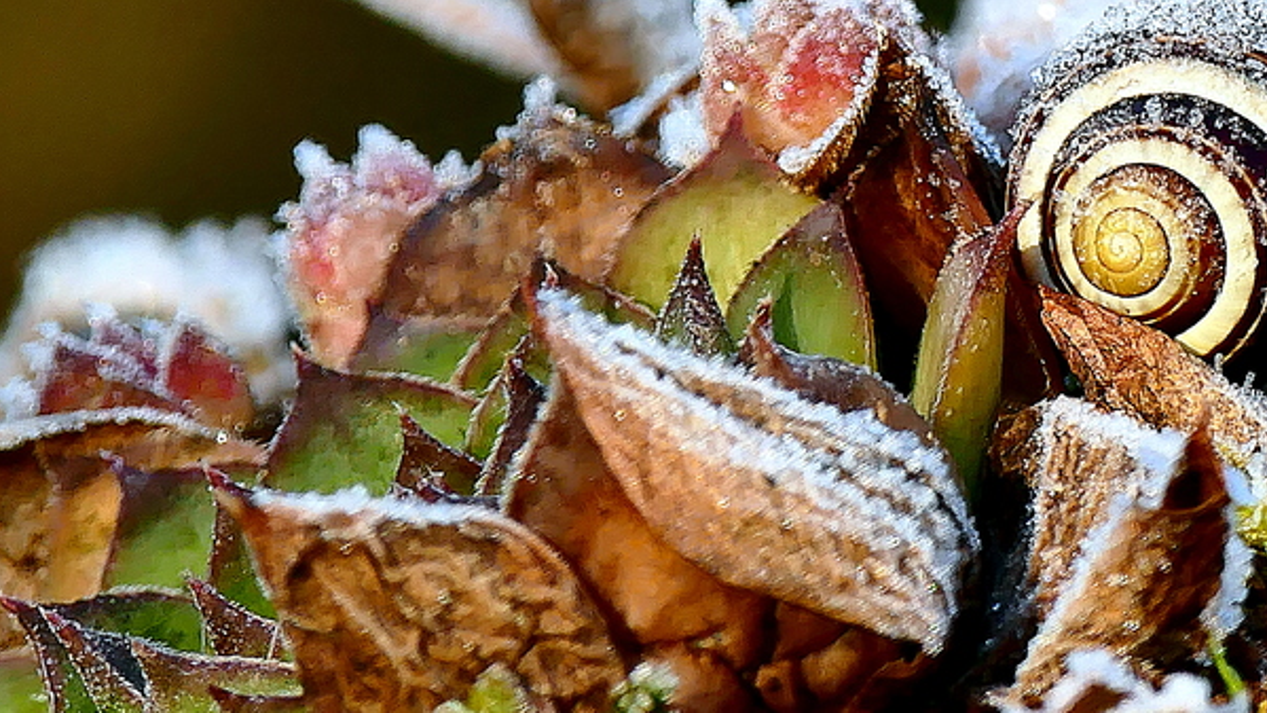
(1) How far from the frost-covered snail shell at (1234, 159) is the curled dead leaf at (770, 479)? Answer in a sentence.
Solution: I get 1.0 inches.
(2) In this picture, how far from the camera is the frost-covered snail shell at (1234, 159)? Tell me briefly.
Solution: Approximately 4.3 inches.
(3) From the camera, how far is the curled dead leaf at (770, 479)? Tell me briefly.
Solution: About 3.9 inches.
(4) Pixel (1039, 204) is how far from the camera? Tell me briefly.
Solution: Depth: 4.5 inches.
